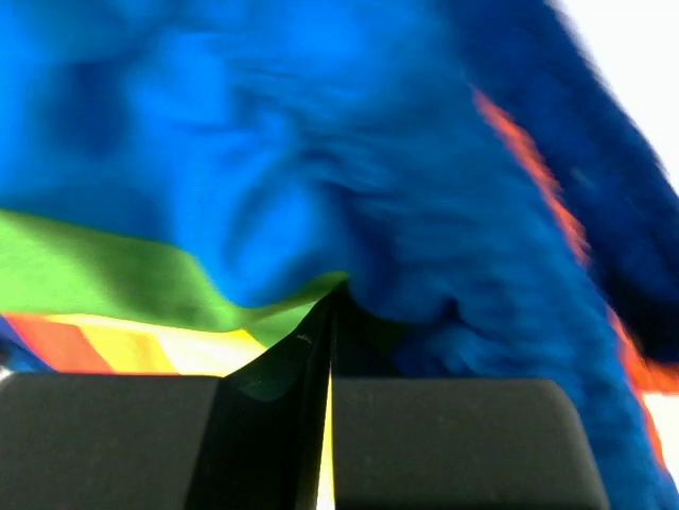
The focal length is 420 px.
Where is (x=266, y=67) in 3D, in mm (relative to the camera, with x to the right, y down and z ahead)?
(-20, -45, 101)

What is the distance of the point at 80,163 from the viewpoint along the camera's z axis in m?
0.139

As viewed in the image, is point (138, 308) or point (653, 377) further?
point (138, 308)

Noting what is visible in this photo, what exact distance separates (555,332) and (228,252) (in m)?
0.092

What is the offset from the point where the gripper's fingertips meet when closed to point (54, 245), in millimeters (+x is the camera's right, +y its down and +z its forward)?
(-106, -21, 7)

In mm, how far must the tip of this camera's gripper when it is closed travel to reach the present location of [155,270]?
67

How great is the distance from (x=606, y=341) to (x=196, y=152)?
0.120 m

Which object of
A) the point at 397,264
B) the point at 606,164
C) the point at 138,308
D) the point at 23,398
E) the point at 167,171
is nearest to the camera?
the point at 23,398

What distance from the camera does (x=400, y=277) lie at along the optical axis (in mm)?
111

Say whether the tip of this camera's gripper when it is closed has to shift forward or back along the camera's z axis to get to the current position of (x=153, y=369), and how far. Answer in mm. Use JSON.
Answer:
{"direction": "forward", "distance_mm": 35}

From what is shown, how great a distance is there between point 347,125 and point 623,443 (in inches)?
3.79

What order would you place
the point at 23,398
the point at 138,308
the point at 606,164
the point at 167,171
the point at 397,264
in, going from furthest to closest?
1. the point at 138,308
2. the point at 167,171
3. the point at 397,264
4. the point at 606,164
5. the point at 23,398

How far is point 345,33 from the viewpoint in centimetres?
8.9

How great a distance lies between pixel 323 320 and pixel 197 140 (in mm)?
65

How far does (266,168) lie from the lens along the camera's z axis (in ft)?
0.376

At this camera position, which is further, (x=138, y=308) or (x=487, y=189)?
(x=138, y=308)

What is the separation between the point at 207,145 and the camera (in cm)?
12.3

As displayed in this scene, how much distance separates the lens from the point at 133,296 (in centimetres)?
15.5

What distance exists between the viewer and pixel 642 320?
0.097 m

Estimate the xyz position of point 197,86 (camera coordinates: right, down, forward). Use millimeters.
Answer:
(-42, -45, 114)

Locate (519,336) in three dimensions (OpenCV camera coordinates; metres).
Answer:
(0.040, 0.020, 0.098)

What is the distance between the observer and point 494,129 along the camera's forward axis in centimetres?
9.0

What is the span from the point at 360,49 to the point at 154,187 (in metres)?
0.087

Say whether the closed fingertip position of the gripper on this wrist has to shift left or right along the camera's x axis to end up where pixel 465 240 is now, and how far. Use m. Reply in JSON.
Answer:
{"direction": "right", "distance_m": 0.033}

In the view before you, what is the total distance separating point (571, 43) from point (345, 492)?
8.6 centimetres

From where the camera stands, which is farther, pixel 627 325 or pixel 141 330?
pixel 141 330

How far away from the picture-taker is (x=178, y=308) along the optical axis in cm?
15.3
